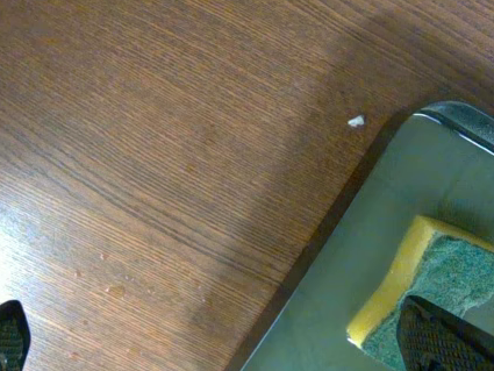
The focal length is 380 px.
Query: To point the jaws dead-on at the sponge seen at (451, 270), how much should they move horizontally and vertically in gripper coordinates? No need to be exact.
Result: right 14 cm and down 7 cm
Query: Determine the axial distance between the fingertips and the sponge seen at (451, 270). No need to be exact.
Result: 10 cm
